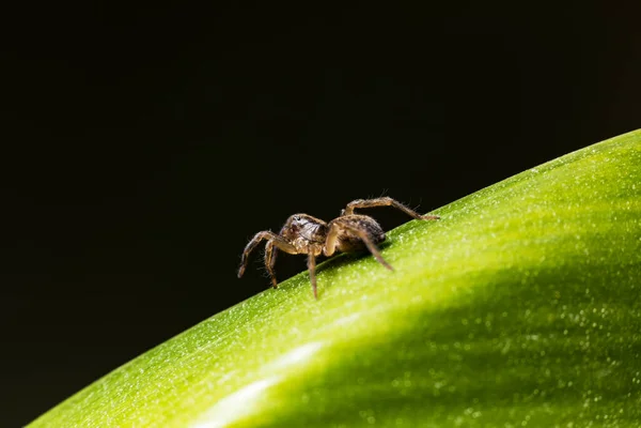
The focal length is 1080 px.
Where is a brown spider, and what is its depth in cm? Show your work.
Location: (326, 235)
Edge pixels: (243, 257), (437, 216)
Size in the image = √((437 − 243)² + (257 − 216)²) = 198 px
True size ≈ 1.3 cm
Depth = focal length × true size ÷ size in the image = 1080 × 1.3 ÷ 198 = 7.1 cm
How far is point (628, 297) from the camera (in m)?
0.05
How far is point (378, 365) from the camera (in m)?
0.05
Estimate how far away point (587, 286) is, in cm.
4.8
